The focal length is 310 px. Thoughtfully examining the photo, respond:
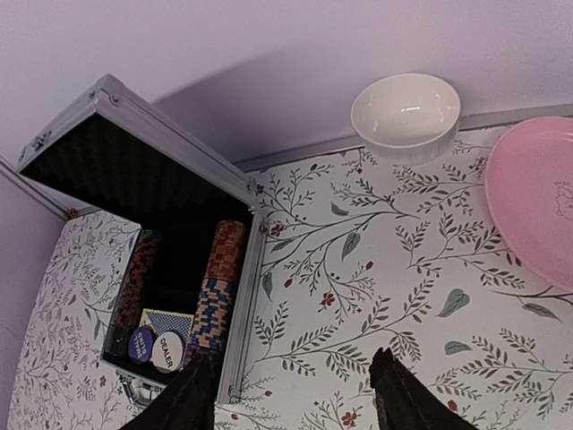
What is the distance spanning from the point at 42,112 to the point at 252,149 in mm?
393

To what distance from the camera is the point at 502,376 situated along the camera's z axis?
0.576 ft

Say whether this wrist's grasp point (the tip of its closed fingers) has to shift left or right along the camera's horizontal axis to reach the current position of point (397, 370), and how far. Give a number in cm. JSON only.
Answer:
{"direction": "right", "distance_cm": 3.0}

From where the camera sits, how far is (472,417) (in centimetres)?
17.0

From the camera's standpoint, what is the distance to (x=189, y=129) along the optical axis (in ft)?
1.384

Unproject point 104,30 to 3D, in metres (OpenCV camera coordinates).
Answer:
(-0.228, -0.227, 0.285)

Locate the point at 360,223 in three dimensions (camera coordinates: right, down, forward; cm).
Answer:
(7.5, 1.0, 31.0)

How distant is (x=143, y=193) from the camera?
1.003 ft

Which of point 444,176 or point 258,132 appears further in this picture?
point 258,132

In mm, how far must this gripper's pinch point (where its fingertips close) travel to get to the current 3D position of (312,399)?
179

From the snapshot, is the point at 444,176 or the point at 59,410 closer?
the point at 444,176

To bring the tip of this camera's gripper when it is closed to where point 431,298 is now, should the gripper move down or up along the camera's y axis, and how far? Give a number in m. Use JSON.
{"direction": "down", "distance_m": 0.022}

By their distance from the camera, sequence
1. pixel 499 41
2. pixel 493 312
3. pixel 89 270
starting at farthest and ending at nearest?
pixel 89 270 → pixel 499 41 → pixel 493 312

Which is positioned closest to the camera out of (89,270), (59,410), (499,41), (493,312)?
(493,312)

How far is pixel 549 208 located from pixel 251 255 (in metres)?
0.307

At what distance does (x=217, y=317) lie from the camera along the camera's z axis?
27.5 centimetres

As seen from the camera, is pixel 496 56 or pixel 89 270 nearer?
pixel 496 56

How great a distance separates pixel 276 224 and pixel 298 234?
0.113ft

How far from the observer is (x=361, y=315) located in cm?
25.8

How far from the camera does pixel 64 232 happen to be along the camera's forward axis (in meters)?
0.636

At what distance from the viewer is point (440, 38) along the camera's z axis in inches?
10.33

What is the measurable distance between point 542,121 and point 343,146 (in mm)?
248

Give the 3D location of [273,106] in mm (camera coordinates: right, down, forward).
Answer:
(-19, -138, 376)

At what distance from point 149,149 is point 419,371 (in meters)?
0.280

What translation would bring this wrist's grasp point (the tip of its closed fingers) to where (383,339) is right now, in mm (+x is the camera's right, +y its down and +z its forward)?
(80, 56, 145)

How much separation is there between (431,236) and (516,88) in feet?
0.758

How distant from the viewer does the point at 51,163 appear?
0.770 ft
